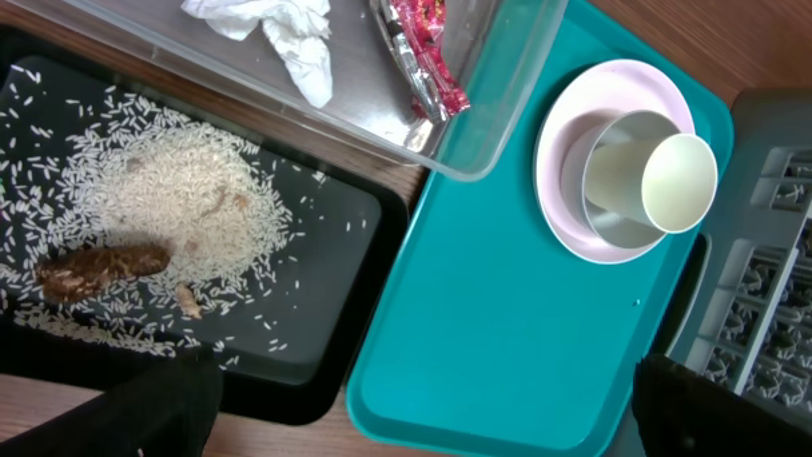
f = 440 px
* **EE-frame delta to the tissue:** left 8 centimeters, up 7 centimeters and forward 20 centimeters
